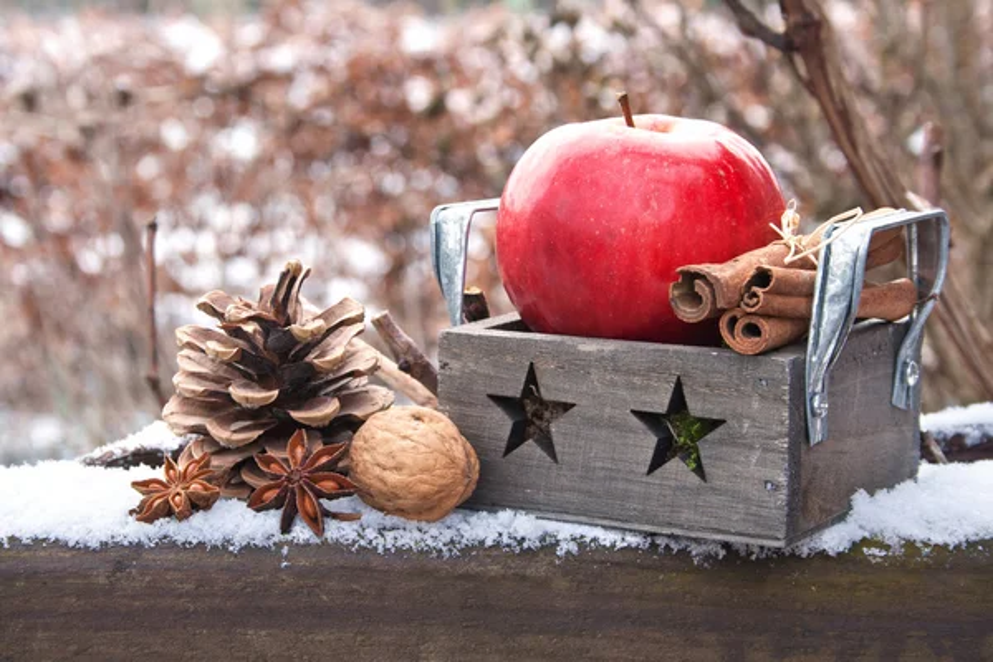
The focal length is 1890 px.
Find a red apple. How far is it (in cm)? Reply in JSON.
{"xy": [626, 224], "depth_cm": 55.6}
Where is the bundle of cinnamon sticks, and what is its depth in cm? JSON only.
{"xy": [781, 290], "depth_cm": 53.4}
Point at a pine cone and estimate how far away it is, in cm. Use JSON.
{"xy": [272, 376], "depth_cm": 57.5}
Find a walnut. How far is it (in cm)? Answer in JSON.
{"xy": [412, 464], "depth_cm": 54.9}
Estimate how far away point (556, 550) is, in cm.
55.6
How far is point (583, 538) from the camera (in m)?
0.557
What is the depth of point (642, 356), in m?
0.548
